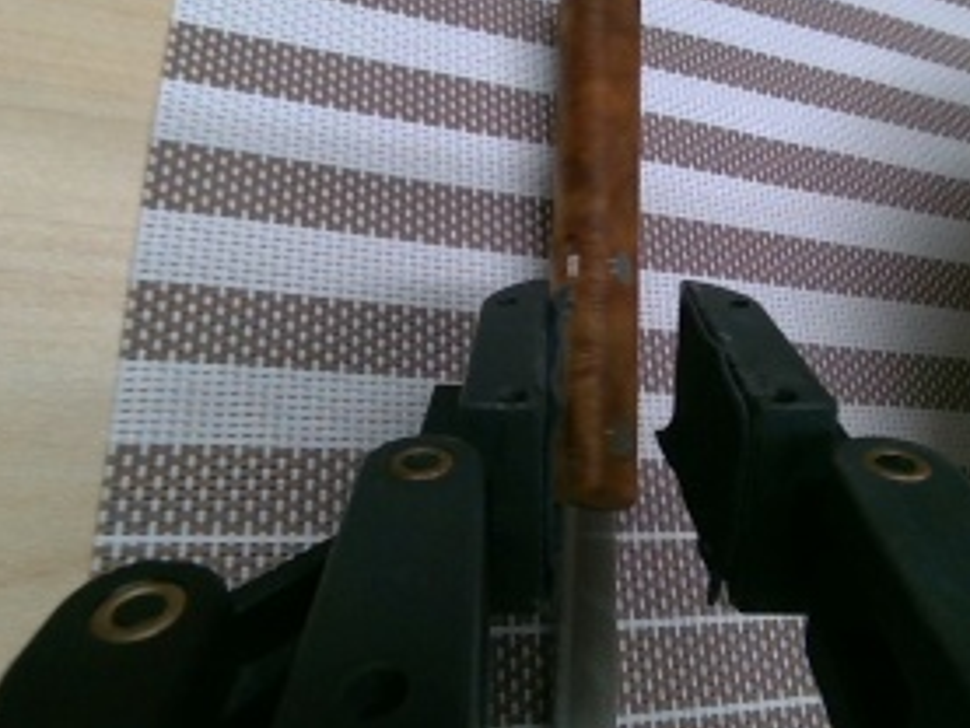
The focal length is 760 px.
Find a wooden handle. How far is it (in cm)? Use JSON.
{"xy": [597, 110], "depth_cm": 11.4}
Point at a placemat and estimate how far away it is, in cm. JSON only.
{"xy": [859, 43], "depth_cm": 18.1}
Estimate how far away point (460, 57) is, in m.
0.138
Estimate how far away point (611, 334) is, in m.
0.098
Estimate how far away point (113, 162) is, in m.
0.110
